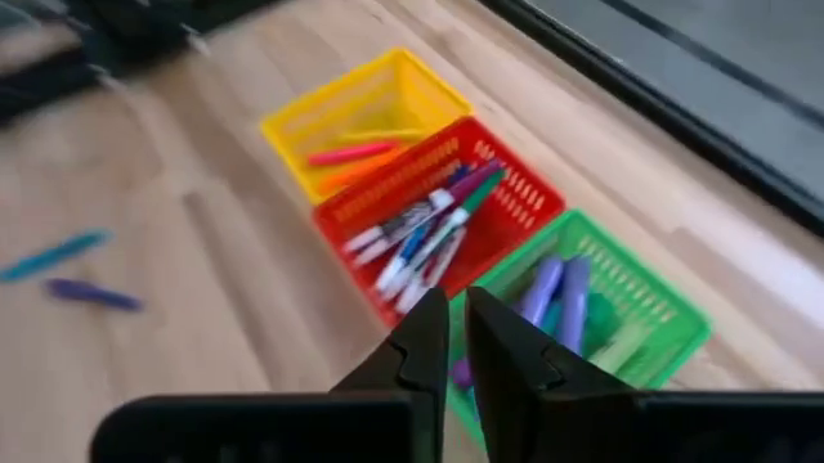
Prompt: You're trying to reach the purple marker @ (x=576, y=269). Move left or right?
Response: right

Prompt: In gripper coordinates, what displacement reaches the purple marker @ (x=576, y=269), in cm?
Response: 9.9cm to the right, 7.2cm down and 16.7cm forward

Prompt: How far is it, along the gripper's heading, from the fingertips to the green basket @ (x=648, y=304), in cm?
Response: about 14.3cm

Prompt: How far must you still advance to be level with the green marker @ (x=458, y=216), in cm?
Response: about 20.6cm

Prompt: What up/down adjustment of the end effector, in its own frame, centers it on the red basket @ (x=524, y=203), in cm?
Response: 3.9cm down

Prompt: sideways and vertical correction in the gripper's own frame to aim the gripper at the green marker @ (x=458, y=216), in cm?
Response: 1.9cm to the right and 4.6cm down

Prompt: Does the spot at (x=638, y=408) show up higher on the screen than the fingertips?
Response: no

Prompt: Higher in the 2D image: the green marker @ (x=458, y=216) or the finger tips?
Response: the green marker @ (x=458, y=216)

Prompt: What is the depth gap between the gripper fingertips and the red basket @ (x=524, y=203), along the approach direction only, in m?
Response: about 0.218m

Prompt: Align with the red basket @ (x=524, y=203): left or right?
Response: right

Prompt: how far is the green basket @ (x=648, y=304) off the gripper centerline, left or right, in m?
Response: 0.140m to the right

